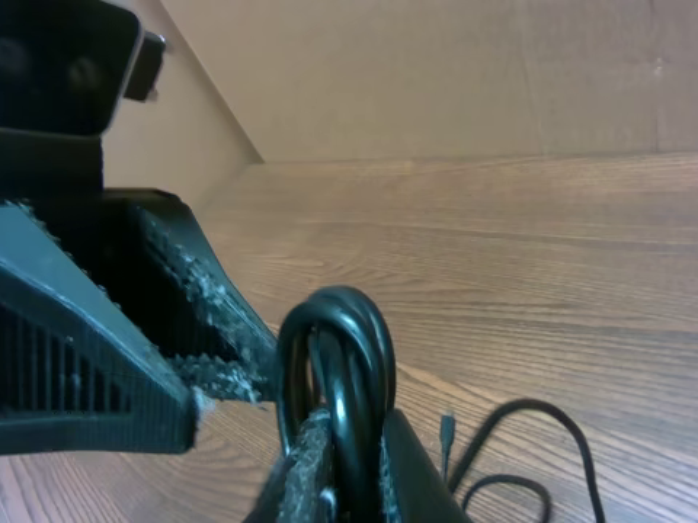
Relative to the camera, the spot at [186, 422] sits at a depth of 0.101 meters.
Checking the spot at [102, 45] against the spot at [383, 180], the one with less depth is the spot at [102, 45].
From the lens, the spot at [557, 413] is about 0.403 meters away.
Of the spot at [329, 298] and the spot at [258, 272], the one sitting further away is the spot at [258, 272].
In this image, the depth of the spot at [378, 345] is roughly 0.100 meters.
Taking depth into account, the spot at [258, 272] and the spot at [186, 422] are 0.702 meters apart.
